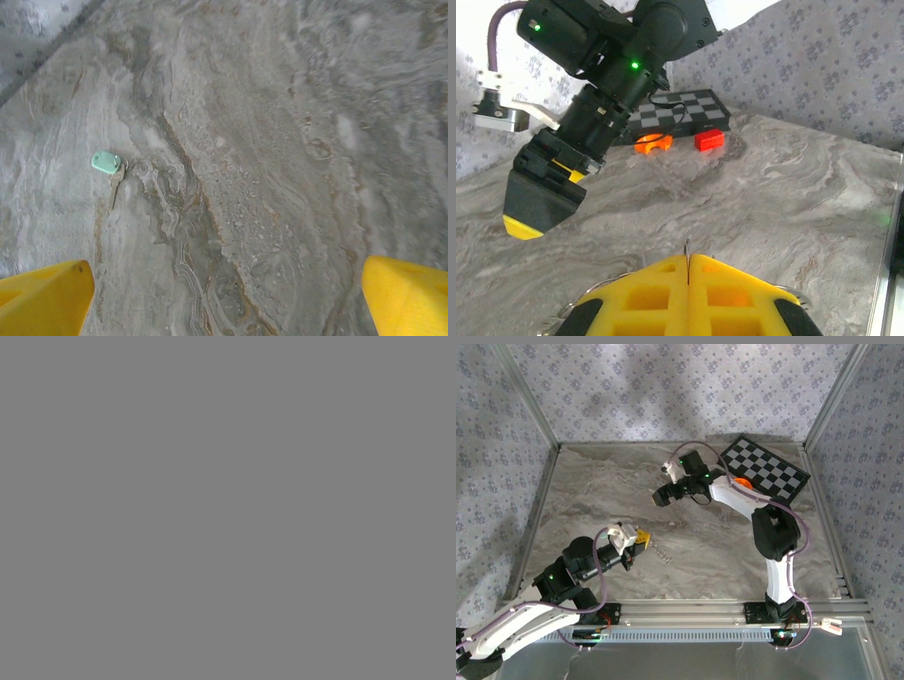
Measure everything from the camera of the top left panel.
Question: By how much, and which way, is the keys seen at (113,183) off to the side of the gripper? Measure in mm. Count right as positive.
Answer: -125

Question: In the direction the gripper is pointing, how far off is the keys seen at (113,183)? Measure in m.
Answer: 0.201

